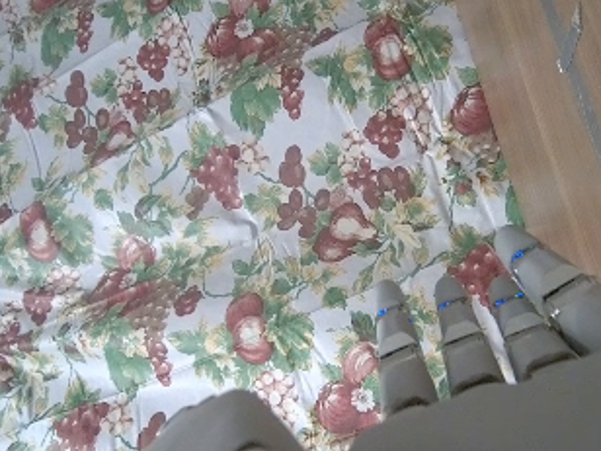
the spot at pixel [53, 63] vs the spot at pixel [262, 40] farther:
The spot at pixel [53, 63]
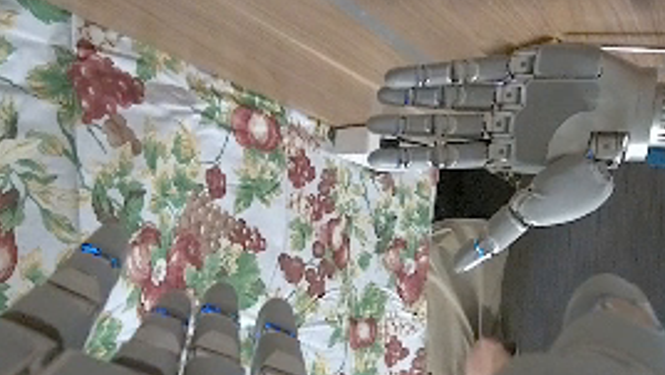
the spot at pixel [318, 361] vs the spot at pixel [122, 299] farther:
The spot at pixel [318, 361]
